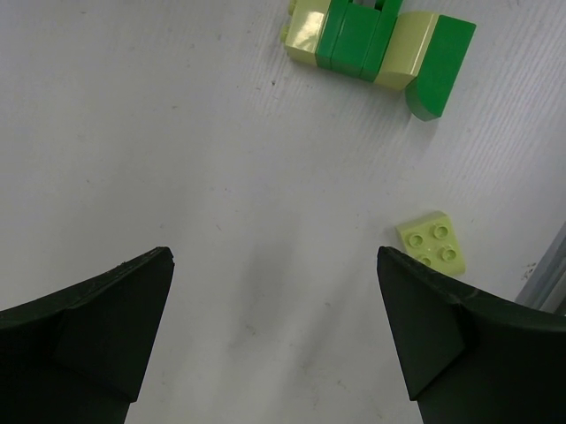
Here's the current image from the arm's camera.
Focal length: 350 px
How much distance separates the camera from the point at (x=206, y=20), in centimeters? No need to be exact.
about 23 cm

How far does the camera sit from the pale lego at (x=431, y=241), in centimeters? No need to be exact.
about 22 cm

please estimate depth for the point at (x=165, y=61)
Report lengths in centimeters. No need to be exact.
about 24 cm

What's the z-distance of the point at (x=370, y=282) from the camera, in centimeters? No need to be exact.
about 25 cm

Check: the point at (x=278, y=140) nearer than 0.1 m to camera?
no

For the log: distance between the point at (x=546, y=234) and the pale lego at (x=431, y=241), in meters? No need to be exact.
about 0.08 m

